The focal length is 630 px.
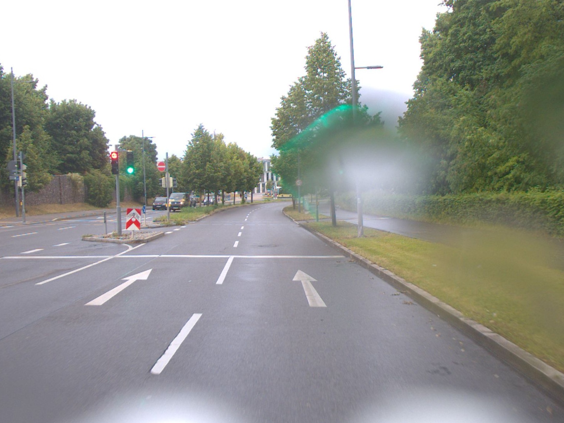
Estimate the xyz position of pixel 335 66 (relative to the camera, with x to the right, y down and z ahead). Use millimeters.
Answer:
(2588, -6750, 30298)

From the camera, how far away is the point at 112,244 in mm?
19700

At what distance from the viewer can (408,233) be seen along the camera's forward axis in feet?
68.2

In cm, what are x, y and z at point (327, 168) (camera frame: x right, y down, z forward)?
(212, -191, 2923)

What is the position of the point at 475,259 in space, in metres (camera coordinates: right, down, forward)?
(3.91, 0.93, 12.55)

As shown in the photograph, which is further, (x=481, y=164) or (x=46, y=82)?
(x=46, y=82)

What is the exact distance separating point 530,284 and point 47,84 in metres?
71.0

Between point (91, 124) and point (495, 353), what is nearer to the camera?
point (495, 353)

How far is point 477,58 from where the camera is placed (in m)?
34.6

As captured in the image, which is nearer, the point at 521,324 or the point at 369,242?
the point at 521,324

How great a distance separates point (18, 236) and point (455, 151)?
19.0 metres

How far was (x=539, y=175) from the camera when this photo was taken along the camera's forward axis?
23.0m

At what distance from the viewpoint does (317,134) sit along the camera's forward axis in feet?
109

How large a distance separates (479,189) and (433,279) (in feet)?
52.1

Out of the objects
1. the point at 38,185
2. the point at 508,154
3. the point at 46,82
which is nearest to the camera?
the point at 508,154

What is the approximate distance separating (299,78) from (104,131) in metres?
53.9

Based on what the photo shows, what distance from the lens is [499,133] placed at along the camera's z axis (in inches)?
1051

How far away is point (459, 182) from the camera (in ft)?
95.5

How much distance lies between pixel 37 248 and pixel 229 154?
56523mm

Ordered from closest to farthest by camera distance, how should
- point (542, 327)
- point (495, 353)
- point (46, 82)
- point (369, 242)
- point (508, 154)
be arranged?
point (495, 353), point (542, 327), point (369, 242), point (508, 154), point (46, 82)

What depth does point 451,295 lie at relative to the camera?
8864 millimetres

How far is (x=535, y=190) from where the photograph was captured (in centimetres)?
1997

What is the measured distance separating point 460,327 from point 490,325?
0.55 m
